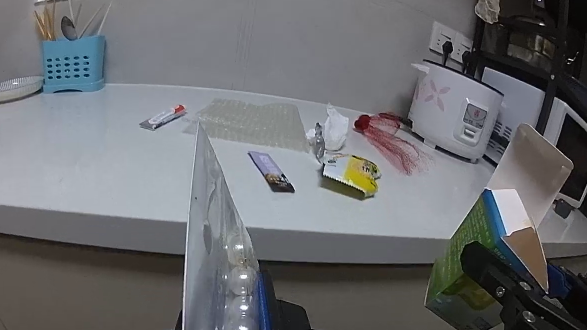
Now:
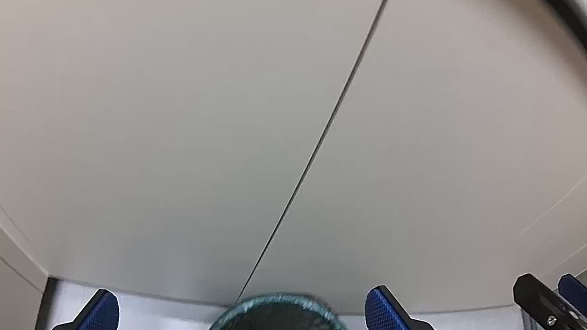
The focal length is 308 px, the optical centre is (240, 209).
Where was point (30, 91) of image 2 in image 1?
[69, 329]
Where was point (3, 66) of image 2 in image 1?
[52, 316]
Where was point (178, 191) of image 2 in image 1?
out of view
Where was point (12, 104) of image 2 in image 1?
out of view
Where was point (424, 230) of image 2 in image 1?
out of view
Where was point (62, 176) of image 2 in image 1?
out of view
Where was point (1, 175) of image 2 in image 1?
out of view
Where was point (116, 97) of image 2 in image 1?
out of view
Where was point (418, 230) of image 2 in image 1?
out of view
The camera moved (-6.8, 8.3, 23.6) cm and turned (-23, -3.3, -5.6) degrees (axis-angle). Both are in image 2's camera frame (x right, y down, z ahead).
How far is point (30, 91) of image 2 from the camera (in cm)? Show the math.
In image 1: (69, 329)
Lens distortion: too large to triangulate
Depth ≈ 19.1 cm
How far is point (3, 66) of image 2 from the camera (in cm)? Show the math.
In image 1: (52, 316)
Lens distortion: too large to triangulate
Depth ≈ 16.7 cm
